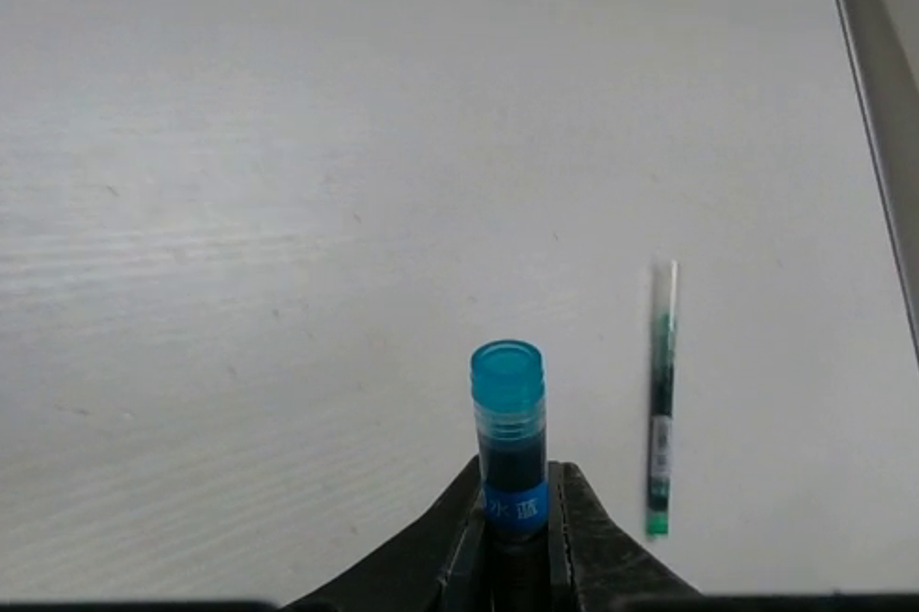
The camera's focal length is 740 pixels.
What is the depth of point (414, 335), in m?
0.286
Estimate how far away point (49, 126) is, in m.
0.212
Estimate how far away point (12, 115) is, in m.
0.206
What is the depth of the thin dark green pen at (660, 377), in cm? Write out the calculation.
Real size ≈ 14.4 cm
Opposite edges: (656, 538), (664, 263)
Size in pixels = √((664 − 656)² + (538 − 263)²) = 275 px
Distance = focal length × real size ÷ size in pixels = 740 × 14.4 ÷ 275 = 38.7 cm
